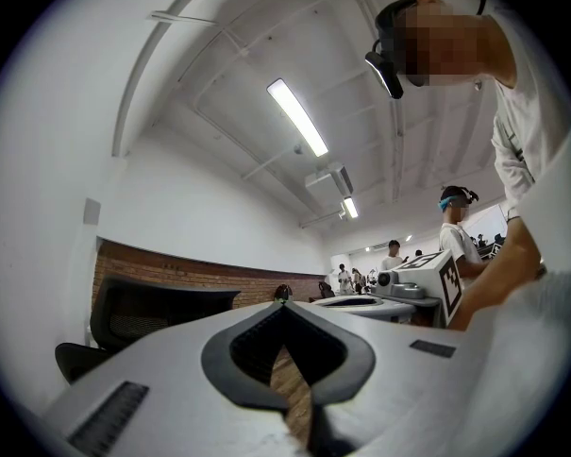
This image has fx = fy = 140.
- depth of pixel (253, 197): 2818 mm
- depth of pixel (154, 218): 1252 mm
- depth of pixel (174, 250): 1380 mm
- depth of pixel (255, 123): 1952 mm
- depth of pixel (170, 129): 1527 mm
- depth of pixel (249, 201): 2685 mm
